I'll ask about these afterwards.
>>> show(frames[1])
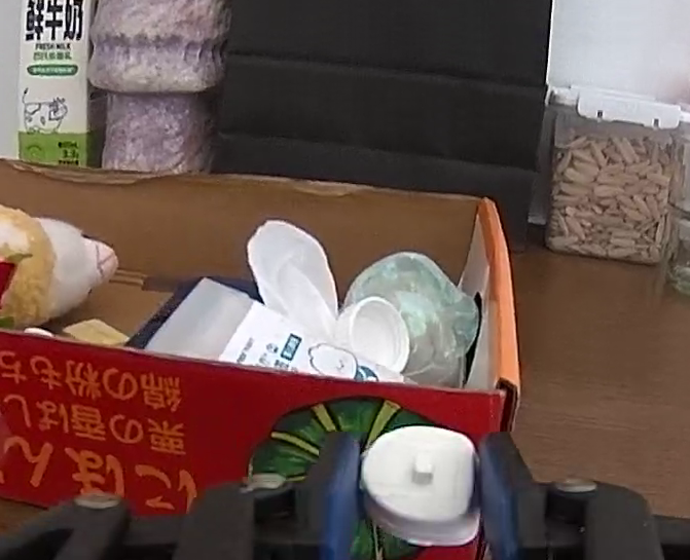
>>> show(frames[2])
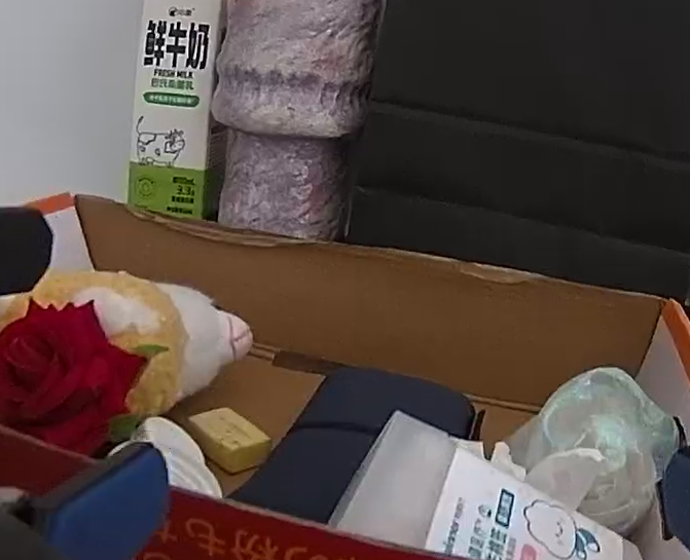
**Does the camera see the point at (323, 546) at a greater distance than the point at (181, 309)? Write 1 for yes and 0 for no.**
0

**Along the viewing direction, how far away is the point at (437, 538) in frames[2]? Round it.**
17 cm

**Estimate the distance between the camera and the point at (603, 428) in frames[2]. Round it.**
24 cm

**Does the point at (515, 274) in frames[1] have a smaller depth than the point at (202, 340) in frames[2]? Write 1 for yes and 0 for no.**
0

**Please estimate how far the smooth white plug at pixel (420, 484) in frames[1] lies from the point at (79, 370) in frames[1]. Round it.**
12 cm

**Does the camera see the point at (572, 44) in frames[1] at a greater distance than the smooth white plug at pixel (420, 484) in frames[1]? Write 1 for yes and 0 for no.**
1

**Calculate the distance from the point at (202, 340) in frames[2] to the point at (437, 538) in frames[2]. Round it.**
17 cm

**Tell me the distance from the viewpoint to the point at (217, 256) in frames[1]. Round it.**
43 cm

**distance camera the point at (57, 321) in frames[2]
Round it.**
24 cm

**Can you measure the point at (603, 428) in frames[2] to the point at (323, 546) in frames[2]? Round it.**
12 cm

